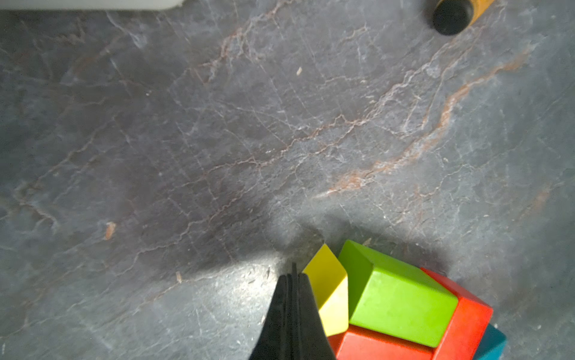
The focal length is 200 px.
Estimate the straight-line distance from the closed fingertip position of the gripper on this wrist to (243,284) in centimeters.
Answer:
3.4

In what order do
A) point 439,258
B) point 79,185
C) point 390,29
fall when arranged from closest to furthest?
point 79,185
point 390,29
point 439,258

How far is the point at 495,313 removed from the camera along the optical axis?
0.160 metres

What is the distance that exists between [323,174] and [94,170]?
11.2 centimetres

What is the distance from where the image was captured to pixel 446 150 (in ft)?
0.433

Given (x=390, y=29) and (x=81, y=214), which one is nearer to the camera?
(x=81, y=214)

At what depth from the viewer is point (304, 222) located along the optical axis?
11.7 cm

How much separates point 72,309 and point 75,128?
0.082 meters

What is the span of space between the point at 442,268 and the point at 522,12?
0.169m

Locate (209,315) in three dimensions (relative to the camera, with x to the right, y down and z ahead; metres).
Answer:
(-0.045, 0.073, 0.112)

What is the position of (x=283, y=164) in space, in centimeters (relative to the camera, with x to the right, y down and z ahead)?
(-0.4, -0.5, 11.1)

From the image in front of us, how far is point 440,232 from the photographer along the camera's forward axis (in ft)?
0.455

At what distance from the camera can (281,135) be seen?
0.108 m

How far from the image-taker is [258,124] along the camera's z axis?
105mm

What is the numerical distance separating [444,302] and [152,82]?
18.1 centimetres

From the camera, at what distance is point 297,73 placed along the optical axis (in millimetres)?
106

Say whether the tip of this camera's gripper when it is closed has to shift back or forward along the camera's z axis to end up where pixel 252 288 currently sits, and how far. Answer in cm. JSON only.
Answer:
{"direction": "forward", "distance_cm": 2.0}

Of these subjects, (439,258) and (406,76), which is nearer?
(406,76)

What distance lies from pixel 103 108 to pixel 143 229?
5.6 centimetres

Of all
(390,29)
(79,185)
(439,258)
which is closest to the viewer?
(79,185)

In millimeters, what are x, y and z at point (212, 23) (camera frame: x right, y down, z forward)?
(-37, -67, 95)

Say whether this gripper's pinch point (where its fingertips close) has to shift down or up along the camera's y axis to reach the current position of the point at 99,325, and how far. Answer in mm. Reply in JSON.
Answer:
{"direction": "down", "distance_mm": 20}

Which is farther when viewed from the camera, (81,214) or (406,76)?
(406,76)

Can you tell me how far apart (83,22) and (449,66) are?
19.2cm

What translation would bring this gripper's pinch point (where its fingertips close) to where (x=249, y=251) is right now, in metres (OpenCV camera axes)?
(-0.023, -0.010, 0.017)

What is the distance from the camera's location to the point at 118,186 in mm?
95

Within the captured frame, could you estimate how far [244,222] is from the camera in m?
0.110
